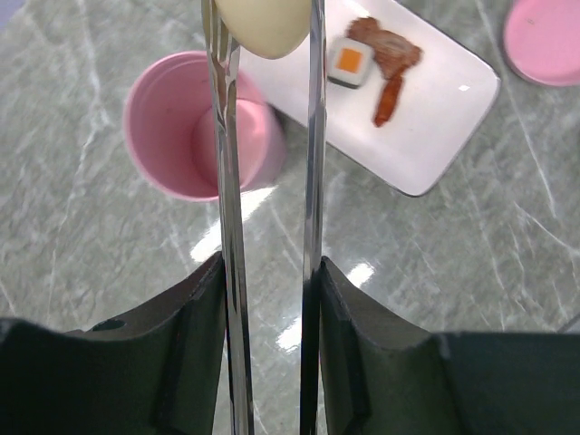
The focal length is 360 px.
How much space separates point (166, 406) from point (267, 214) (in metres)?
0.346

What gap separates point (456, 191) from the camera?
398 mm

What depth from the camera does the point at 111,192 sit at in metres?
0.418

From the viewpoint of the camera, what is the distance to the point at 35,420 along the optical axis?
3.8 centimetres

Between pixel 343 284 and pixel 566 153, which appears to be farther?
pixel 566 153

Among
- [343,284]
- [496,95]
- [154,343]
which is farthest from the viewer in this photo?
[496,95]

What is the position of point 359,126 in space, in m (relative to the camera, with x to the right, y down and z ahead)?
(0.075, -0.100, 0.379)

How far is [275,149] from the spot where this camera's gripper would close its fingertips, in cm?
19.7

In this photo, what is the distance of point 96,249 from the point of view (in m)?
0.427

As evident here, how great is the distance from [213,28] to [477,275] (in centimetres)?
39.5

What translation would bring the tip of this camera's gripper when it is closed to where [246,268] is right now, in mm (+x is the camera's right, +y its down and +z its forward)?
(-43, 40, 270)

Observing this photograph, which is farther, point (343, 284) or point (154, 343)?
point (343, 284)

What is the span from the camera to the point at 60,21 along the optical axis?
1.306 ft

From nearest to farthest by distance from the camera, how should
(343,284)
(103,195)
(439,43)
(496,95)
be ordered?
(343,284) → (439,43) → (496,95) → (103,195)

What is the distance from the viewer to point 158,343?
0.064m

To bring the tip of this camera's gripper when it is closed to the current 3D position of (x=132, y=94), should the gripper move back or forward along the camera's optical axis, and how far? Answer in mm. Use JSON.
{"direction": "forward", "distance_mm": 99}

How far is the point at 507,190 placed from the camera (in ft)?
1.294

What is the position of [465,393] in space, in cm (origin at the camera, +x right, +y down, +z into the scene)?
(1.5, 1.5, 3.0)

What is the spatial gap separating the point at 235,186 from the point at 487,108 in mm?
326

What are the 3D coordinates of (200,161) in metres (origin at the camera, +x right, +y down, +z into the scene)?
(-0.094, -0.062, 0.377)

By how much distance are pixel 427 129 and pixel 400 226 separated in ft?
0.361

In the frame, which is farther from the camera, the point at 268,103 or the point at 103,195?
the point at 103,195

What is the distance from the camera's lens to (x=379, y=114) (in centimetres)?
36.8

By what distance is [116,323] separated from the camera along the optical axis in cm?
7.7

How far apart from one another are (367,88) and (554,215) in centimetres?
25.4

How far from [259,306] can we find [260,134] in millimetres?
200

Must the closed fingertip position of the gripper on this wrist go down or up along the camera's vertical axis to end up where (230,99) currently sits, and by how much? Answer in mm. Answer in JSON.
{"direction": "up", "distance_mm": 63}
